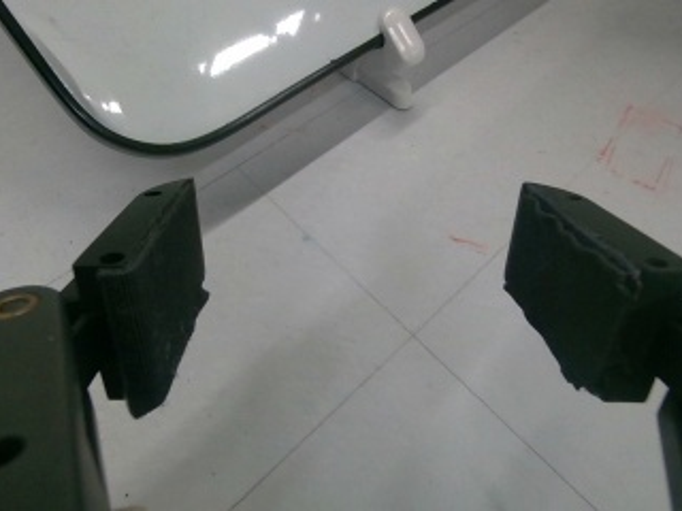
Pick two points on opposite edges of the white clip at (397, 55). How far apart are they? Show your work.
Actual size ≈ 3.2 cm
Edge pixels: (374, 92), (414, 29)
Size in the image = √((414 - 374)² + (92 - 29)²) = 75 px
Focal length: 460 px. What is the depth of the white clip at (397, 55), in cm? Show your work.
Depth = focal length × actual size / size in the image = 460 × 3.2 / 75 = 19.6 cm
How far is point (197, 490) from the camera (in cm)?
12.2
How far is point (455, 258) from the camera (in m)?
0.162
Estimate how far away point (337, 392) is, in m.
0.137
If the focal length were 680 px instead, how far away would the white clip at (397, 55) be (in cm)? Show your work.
Depth = focal length × actual size / size in the image = 680 × 3.2 / 75 = 29.0 cm
